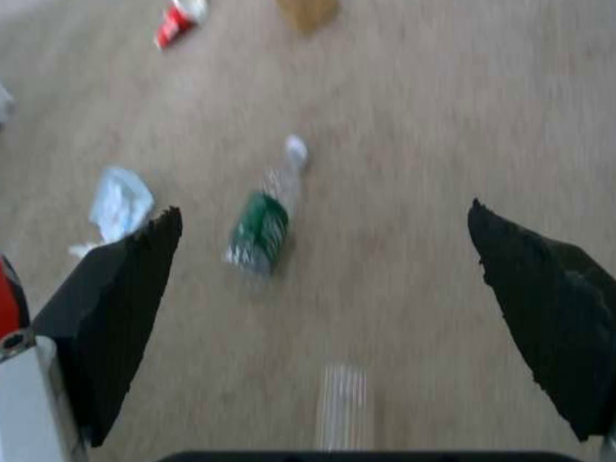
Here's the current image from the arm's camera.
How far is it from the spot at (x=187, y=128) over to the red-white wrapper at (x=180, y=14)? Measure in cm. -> 28.0 centimeters
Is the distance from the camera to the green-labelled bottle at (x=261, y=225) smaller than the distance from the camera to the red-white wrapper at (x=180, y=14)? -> yes
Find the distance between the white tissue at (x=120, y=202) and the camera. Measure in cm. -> 57.8 centimeters
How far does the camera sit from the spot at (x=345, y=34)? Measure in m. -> 0.616 meters
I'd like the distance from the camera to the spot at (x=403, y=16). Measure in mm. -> 587 millimeters
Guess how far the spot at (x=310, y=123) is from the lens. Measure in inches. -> 21.5 inches
